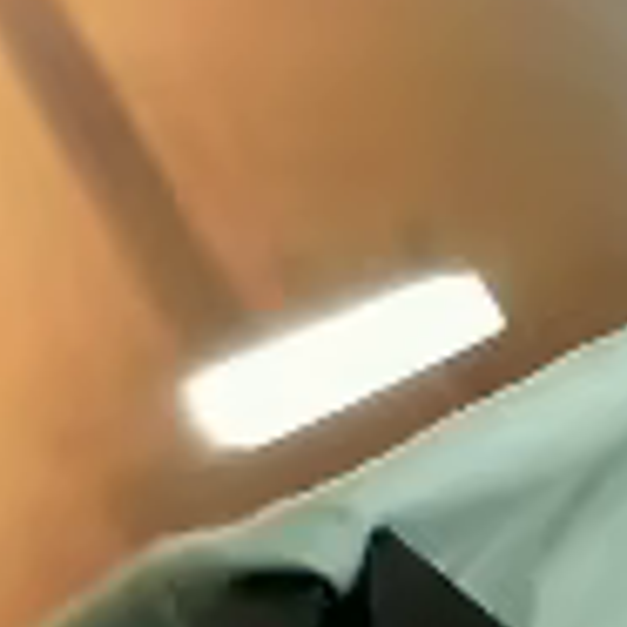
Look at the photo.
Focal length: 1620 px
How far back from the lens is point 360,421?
66.2cm

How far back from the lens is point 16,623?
50.0cm

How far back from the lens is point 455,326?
74.0cm

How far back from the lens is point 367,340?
69.0cm

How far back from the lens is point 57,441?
54.8cm

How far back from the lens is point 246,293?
65.2cm

